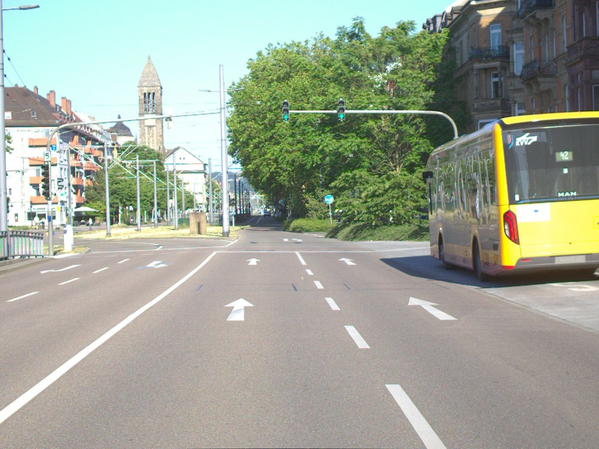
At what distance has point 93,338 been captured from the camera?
15.5m

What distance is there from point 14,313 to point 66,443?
13.0m

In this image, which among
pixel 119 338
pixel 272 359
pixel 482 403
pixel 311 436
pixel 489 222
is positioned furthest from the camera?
pixel 489 222

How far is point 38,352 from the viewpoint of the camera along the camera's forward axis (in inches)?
559

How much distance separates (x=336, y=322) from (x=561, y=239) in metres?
7.86

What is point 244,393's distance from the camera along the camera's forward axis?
1075 centimetres

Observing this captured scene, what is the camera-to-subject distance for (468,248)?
30.3 m

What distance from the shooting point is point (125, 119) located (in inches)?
2053

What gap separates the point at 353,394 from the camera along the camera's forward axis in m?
10.6

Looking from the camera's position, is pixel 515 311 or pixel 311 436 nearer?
pixel 311 436

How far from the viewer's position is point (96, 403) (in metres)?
10.3

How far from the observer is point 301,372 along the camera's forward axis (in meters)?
12.1

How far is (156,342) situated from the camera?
585 inches

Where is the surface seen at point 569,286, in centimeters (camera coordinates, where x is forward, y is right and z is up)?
(2401, 503, -116)

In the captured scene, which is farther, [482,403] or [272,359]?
[272,359]

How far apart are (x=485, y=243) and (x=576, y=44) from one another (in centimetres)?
4125

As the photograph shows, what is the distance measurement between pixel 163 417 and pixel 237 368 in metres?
2.86

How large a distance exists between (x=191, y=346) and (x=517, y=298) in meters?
9.03

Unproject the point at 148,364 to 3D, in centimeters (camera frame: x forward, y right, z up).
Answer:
(1271, -150, -139)

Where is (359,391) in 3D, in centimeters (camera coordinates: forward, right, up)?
(1075, 50, -139)

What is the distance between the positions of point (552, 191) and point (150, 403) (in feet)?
49.7

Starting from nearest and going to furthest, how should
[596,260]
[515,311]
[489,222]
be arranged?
[515,311], [596,260], [489,222]

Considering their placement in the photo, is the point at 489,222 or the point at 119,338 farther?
the point at 489,222
